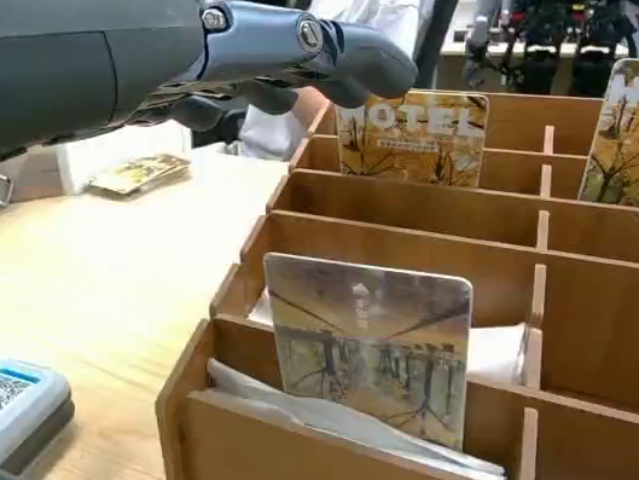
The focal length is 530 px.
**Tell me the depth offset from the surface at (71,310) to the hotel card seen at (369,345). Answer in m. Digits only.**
-0.180

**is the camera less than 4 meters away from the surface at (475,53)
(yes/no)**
Yes.

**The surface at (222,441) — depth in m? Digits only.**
0.155

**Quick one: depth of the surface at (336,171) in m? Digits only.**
0.231

